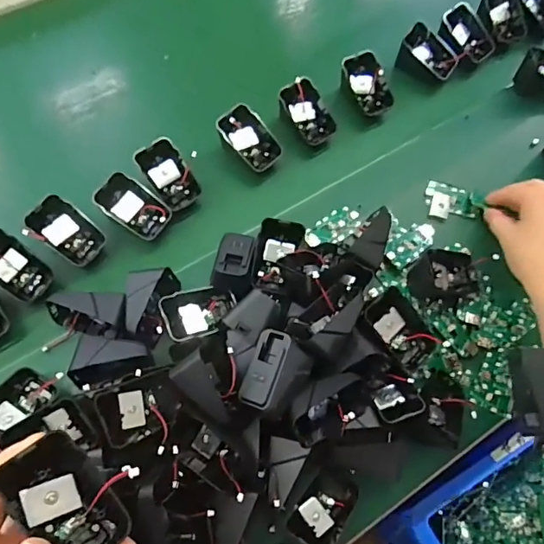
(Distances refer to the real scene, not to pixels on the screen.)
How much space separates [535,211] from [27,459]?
456 mm

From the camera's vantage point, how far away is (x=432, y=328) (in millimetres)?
469

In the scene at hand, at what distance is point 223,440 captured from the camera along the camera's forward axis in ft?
1.229

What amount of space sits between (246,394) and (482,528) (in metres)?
0.451

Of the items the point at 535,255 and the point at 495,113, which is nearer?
the point at 535,255

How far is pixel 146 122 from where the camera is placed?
2.315 feet

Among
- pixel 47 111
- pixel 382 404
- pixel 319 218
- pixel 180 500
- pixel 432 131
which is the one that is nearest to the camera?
pixel 180 500

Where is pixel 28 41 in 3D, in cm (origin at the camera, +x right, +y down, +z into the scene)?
(-29.5, -27.6, 62.1)

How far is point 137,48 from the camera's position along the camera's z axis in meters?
0.670

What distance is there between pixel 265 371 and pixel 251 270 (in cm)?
11.7

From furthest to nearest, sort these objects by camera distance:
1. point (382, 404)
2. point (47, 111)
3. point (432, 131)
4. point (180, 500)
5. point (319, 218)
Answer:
point (47, 111) → point (432, 131) → point (319, 218) → point (382, 404) → point (180, 500)

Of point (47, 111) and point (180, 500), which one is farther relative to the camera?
point (47, 111)

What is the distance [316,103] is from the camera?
564 mm

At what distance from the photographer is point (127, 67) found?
675 millimetres

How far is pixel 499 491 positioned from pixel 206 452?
0.459 meters

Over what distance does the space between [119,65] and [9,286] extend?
36.1cm

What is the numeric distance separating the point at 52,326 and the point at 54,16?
1.299ft

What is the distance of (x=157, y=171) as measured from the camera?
519 mm

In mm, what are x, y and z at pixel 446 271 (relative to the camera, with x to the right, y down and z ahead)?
(178, 1, 490)

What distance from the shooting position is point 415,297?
48.5 centimetres

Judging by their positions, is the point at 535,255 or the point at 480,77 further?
the point at 480,77

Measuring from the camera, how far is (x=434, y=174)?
55.9 cm

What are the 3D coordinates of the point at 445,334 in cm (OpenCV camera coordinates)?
(17.1, 6.3, 46.8)
